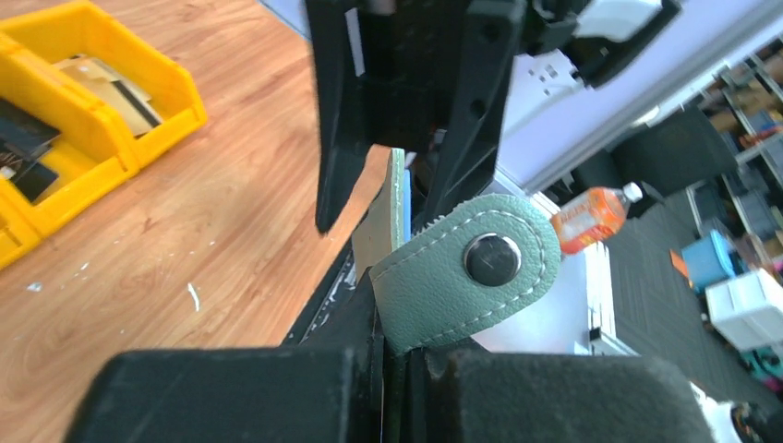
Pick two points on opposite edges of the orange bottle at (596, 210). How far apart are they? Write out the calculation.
Real size ≈ 10.5 cm
Edges: (586, 191), (609, 236)
Size in pixels = sqrt((609 - 586)^2 + (236 - 191)^2) = 51 px
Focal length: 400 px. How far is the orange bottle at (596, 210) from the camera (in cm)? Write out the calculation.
Distance from the camera = focal length * real size / size in pixels = 400 * 10.5 / 51 = 82.4 cm
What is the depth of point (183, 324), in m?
0.422
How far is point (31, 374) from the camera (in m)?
0.340
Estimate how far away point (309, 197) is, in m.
0.600
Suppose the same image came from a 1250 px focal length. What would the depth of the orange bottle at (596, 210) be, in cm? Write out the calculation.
Distance from the camera = focal length * real size / size in pixels = 1250 * 10.5 / 51 = 257.4 cm
